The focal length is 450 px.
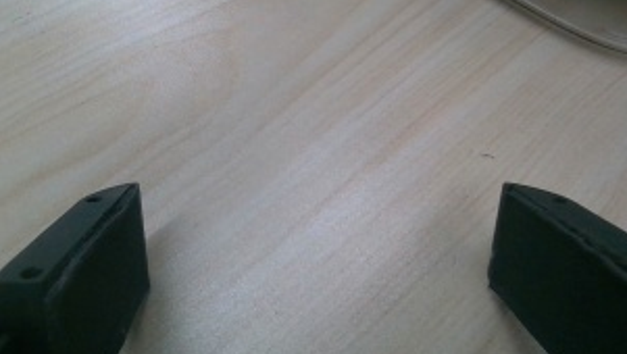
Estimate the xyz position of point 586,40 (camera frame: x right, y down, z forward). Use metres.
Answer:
(0.085, -0.043, 0.149)

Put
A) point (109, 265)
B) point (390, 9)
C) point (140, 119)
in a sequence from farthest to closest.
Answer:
point (390, 9)
point (140, 119)
point (109, 265)

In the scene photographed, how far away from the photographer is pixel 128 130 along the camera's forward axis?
12.1 cm

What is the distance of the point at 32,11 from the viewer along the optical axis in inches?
5.51

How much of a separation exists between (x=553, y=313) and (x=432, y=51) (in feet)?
0.293

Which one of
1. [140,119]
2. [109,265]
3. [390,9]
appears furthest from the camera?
[390,9]

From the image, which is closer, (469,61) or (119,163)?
(119,163)

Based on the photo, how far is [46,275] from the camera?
5.7 centimetres

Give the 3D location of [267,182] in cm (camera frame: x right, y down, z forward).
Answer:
(-1.2, 0.1, 11.6)

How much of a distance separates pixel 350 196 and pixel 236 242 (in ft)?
0.102

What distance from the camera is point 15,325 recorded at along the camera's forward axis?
56 mm

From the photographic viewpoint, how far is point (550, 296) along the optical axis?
0.256ft

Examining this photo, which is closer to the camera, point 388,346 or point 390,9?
point 388,346

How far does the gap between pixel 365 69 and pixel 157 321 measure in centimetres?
9.0

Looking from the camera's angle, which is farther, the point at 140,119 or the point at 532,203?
the point at 140,119

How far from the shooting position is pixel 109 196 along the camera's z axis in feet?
0.263

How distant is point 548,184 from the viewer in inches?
4.82

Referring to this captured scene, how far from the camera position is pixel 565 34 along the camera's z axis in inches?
5.90

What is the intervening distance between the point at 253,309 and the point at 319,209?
29 mm

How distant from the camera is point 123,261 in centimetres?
7.7

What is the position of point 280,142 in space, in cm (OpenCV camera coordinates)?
(-0.9, -0.9, 12.2)

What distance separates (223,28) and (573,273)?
0.115 metres

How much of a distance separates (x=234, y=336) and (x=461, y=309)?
0.051 m
